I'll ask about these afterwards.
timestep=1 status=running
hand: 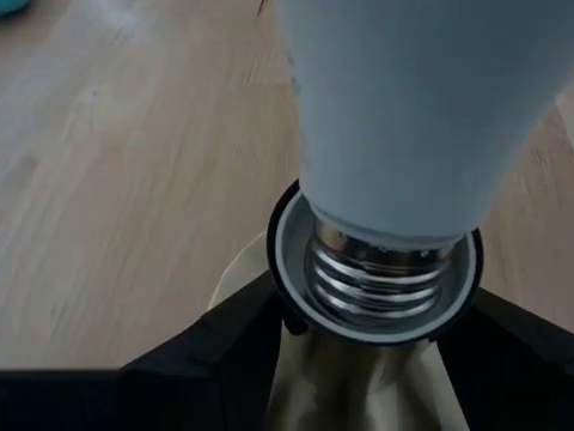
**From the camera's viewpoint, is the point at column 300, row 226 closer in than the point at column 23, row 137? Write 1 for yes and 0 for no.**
1

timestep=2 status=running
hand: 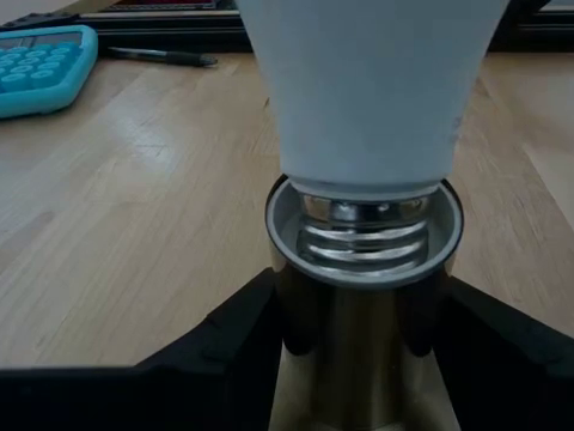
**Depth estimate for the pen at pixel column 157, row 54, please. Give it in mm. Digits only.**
382

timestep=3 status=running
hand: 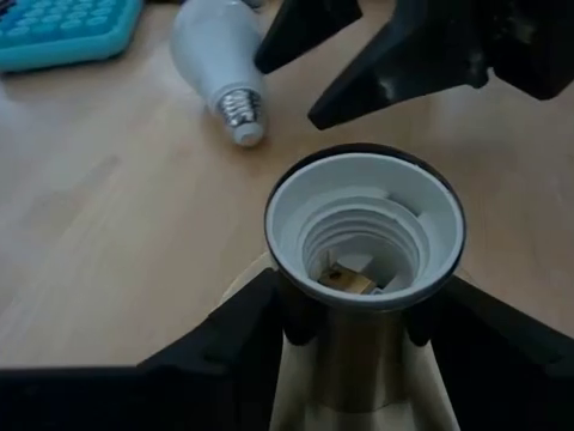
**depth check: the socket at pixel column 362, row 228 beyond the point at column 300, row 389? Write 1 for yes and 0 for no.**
0

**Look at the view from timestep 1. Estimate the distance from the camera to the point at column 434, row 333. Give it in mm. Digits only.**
75

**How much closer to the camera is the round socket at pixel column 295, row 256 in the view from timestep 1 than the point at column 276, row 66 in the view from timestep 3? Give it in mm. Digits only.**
135

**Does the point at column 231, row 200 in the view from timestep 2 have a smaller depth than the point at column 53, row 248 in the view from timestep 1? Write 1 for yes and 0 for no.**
0

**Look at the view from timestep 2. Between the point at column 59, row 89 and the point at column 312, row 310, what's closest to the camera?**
point at column 312, row 310

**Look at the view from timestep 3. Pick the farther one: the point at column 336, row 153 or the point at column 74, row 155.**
point at column 74, row 155

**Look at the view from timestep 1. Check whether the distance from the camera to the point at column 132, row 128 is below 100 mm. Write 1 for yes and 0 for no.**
0

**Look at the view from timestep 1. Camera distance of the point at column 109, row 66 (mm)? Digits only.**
237

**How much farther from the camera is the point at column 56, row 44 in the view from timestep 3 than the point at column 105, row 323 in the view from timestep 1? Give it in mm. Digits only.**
153

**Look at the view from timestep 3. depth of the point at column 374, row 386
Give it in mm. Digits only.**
91

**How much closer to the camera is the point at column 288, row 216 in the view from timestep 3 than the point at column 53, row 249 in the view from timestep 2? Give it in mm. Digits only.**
117

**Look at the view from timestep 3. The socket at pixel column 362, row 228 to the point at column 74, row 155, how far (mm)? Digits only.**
209

